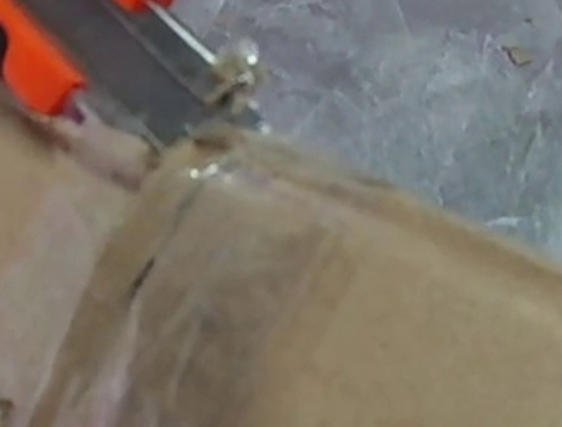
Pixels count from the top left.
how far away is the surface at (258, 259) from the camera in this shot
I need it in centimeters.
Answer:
8.9 cm
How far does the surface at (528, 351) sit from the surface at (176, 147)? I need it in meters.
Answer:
0.053 m
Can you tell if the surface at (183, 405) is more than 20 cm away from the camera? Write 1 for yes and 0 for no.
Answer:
0
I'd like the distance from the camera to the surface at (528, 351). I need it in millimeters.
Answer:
74 mm
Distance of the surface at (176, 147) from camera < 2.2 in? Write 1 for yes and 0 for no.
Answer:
0
